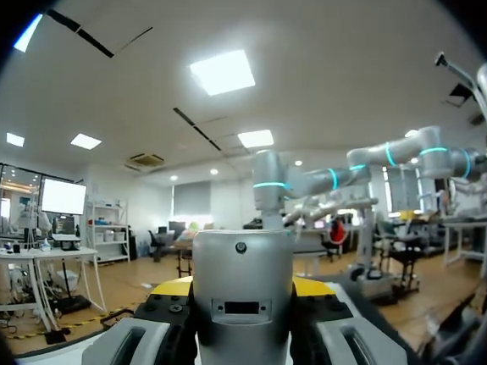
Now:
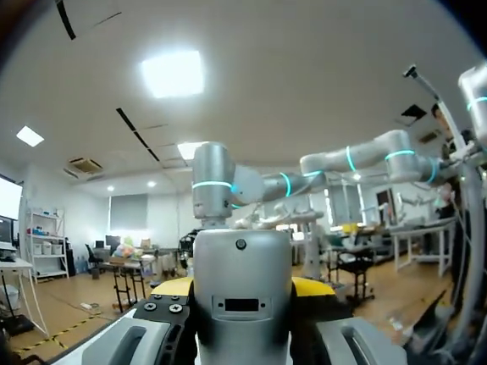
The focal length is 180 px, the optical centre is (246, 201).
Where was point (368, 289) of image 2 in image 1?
[415, 281]
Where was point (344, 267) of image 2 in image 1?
[395, 256]
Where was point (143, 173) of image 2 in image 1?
[205, 162]
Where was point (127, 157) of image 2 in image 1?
[188, 149]
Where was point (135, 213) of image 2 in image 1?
[198, 200]
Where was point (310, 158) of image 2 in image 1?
[355, 153]
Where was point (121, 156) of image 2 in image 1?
[182, 148]
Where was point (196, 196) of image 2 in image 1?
[255, 194]
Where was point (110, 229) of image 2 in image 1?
[173, 215]
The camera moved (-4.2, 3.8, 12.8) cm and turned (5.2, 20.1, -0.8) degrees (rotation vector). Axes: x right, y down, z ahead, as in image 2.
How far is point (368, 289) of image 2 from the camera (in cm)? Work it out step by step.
In image 1: (415, 281)
Lens distortion: too large to triangulate
Depth by eye ≈ 193.9 cm
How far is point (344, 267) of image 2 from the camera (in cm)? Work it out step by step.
In image 1: (395, 256)
Lens distortion: too large to triangulate
Depth by eye ≈ 219.9 cm
